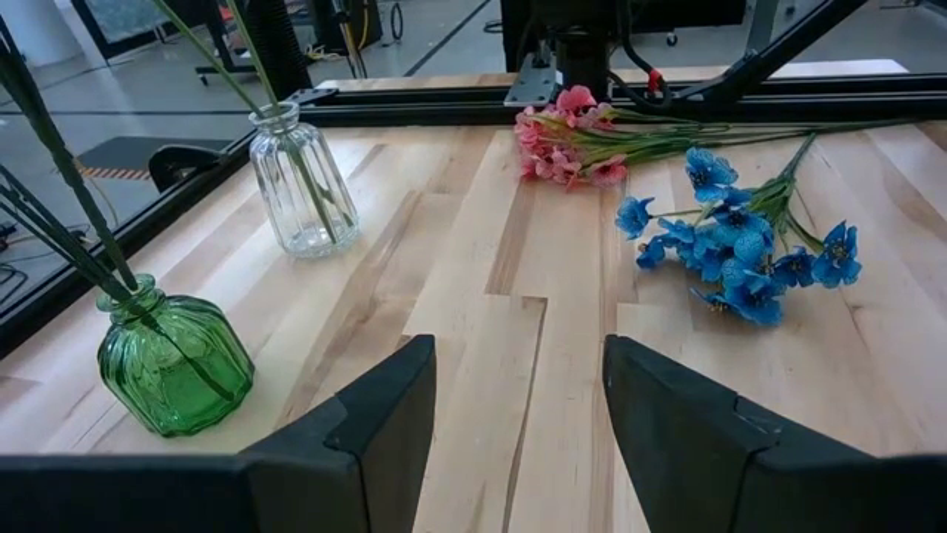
(1) From the camera's view, to reach the blue sprig at (740,253), which way must the pink sprig at (574,133) travel horizontally?
Solution: right
(2) The pink sprig at (574,133) is fixed in place. Closer to the camera or farther from it: which way does the blue sprig at (740,253) have to go to reach it?
Solution: farther
(3) With the pink sprig at (574,133) as the fixed target, is the blue sprig at (740,253) moved down or up in the image?
Solution: up
